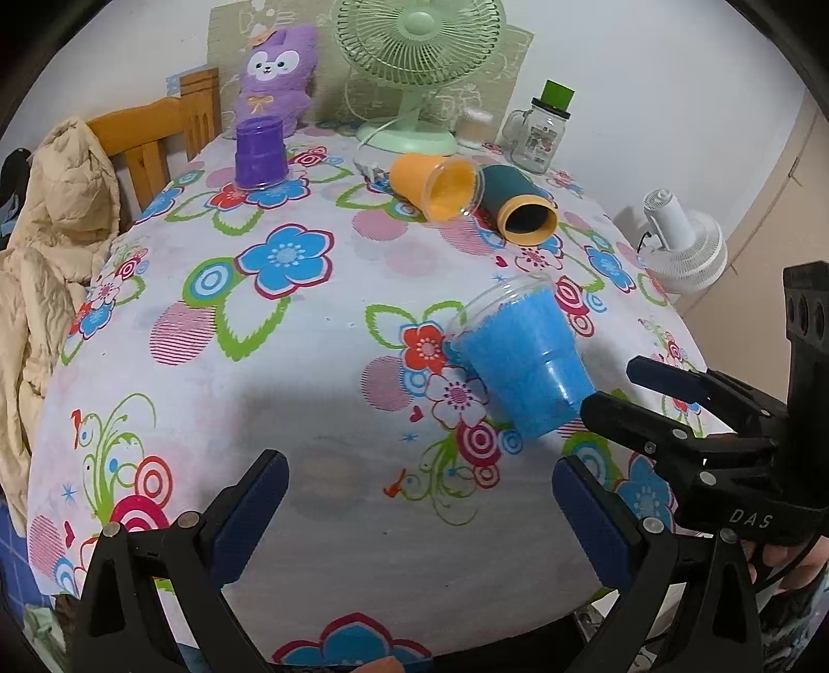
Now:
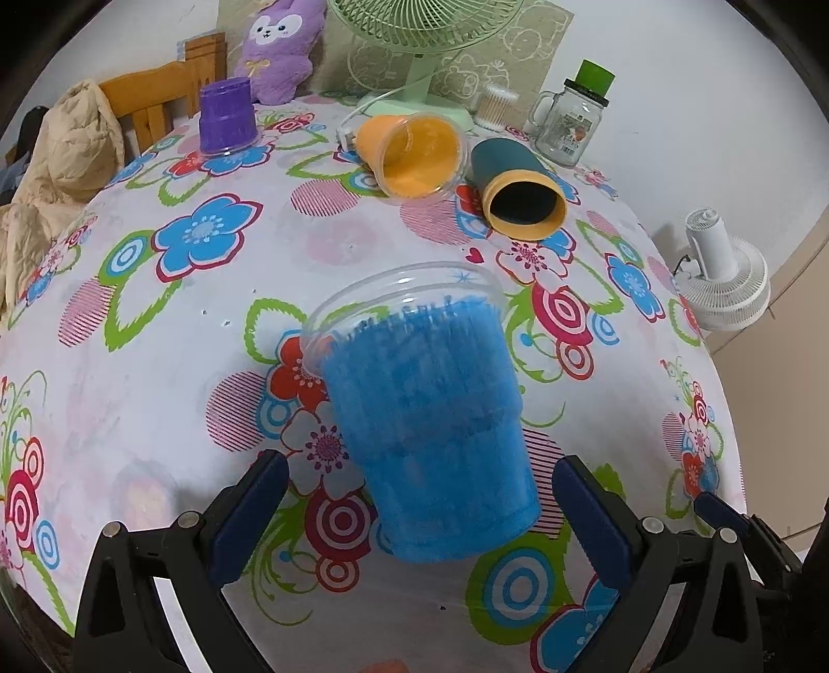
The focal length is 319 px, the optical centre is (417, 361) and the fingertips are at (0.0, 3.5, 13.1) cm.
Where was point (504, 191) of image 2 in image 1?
[515, 212]
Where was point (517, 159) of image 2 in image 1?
[519, 185]
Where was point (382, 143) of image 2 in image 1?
[427, 184]
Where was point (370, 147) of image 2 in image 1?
[412, 185]
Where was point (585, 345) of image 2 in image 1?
[585, 314]
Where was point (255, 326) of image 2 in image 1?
[376, 325]
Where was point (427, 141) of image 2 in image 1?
[451, 177]
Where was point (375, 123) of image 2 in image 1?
[407, 163]
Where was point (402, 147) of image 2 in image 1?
[438, 184]
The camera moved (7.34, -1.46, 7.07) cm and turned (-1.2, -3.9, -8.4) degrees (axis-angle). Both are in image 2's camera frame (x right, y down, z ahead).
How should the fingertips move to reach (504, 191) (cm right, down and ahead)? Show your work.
Same point in image 1: (515, 212)
Lens distortion: too large to triangulate
Depth ≈ 24.9 cm
Right of the camera ≈ 7.8 cm
Down from the camera ≈ -15.3 cm
From the fingertips = (right, down, depth) - fingertips = (7.8, -15.3, 24.9) - (0.0, 3.5, 13.1) = (7.8, -18.8, 11.8) cm
Between the fingers? no
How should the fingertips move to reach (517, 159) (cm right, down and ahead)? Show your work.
Same point in image 1: (519, 185)
Lens distortion: too large to triangulate
Depth ≈ 20.7 cm
Right of the camera ≈ 8.0 cm
Down from the camera ≈ -16.1 cm
From the fingertips = (right, down, depth) - fingertips = (8.0, -16.1, 20.7) - (0.0, 3.5, 13.1) = (8.0, -19.6, 7.6) cm
Between the fingers? no
